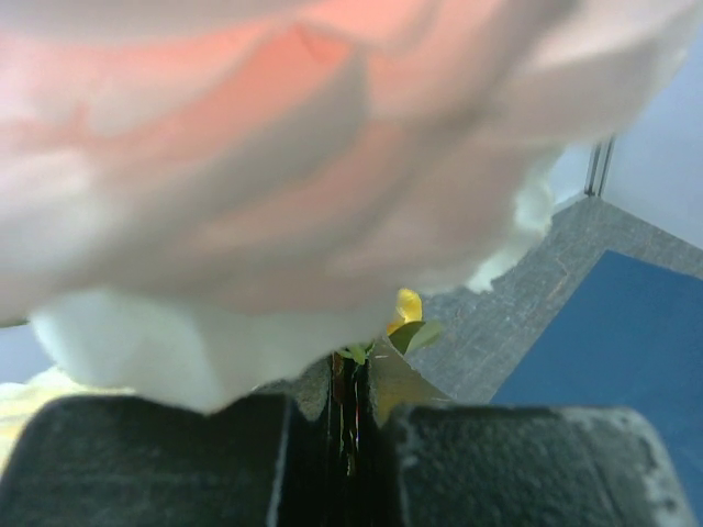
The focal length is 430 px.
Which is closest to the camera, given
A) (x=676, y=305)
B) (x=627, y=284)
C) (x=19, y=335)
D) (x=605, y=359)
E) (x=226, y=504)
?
(x=226, y=504)

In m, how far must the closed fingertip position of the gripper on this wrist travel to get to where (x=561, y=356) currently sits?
0.599

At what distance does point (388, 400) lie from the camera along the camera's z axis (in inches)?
3.03

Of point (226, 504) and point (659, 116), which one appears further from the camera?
point (659, 116)

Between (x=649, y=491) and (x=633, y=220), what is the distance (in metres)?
0.973

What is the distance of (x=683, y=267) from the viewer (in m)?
0.732

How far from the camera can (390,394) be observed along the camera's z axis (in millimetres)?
80

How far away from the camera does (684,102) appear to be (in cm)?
72.4

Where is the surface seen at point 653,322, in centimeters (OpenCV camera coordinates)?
(45.9, 8.9, 66.3)

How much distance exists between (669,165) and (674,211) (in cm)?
9.1

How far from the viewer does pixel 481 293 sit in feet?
2.532

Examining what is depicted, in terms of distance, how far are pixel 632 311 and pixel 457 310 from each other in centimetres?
27.5

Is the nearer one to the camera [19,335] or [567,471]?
[567,471]

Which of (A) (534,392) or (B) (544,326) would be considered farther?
(B) (544,326)

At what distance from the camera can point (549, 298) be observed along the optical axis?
2.416 feet

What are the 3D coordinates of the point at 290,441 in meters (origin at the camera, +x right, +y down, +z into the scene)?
(-0.007, 0.017, 0.042)

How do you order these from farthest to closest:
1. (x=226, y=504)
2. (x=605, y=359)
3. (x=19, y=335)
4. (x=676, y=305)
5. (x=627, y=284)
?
1. (x=627, y=284)
2. (x=676, y=305)
3. (x=605, y=359)
4. (x=19, y=335)
5. (x=226, y=504)

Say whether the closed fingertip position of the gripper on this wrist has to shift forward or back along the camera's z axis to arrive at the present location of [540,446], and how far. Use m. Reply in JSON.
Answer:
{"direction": "back", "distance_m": 0.117}

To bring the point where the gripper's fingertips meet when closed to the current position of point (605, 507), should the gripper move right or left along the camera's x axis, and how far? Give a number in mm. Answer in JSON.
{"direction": "right", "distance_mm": 19}

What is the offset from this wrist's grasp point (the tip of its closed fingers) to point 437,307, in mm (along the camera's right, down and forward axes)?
(144, 58, 616)

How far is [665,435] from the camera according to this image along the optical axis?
53.7cm

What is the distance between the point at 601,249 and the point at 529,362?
301 mm

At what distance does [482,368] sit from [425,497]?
67.1cm

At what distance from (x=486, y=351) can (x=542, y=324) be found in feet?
0.351

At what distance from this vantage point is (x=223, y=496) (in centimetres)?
3.0

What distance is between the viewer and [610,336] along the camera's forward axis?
657 mm

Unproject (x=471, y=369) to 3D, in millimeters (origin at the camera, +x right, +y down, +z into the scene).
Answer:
(175, 161, 660)
